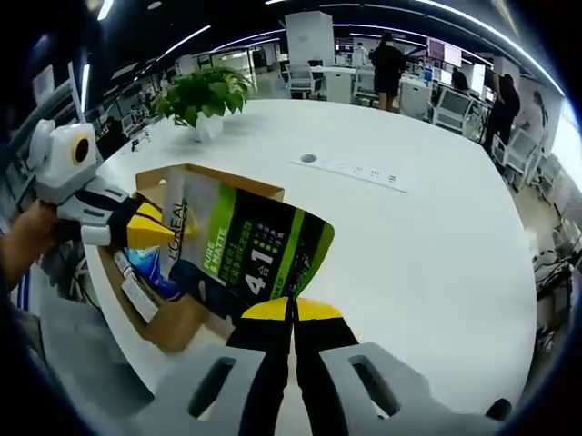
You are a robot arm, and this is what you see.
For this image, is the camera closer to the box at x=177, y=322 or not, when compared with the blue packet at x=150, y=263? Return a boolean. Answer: True
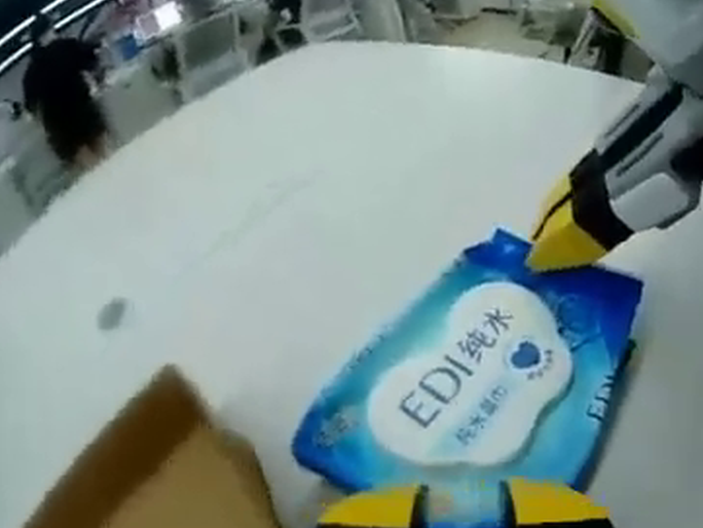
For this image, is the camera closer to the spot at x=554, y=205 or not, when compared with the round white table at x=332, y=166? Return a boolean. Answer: True
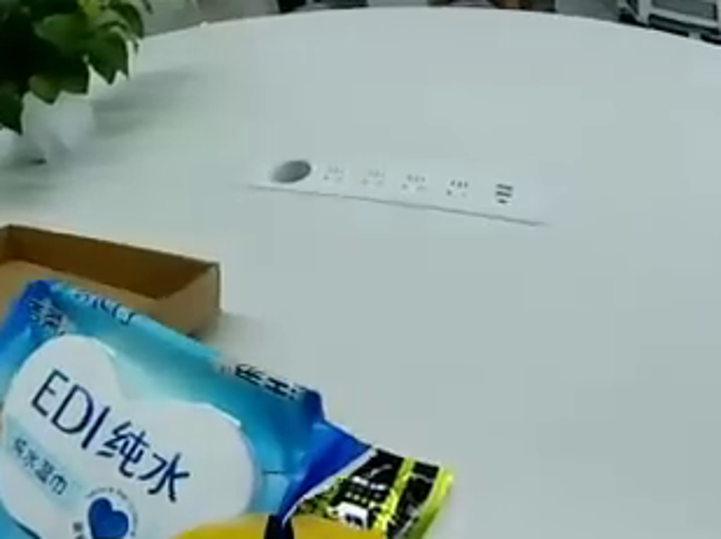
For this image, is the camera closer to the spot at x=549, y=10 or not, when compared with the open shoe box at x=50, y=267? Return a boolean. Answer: False
